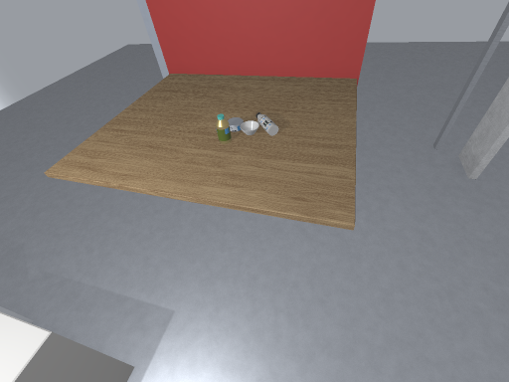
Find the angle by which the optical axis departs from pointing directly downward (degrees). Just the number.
44
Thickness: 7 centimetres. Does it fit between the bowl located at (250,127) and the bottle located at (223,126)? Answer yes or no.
No
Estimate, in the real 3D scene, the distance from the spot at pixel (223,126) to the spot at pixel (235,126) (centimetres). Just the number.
12
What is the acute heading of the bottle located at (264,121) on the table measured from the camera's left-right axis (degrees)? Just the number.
66
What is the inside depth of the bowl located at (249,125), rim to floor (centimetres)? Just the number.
4
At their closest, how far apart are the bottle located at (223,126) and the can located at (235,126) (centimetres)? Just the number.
4
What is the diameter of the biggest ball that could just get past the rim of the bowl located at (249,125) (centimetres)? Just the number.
9
